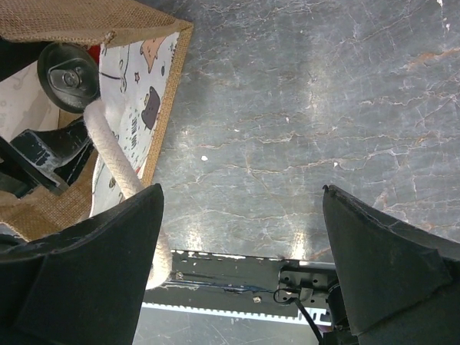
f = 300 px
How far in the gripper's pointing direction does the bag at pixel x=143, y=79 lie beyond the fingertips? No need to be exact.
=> 5in
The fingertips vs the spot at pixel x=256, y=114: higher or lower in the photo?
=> Lower
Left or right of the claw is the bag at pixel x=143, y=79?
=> Left
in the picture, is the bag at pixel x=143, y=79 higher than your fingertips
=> Yes
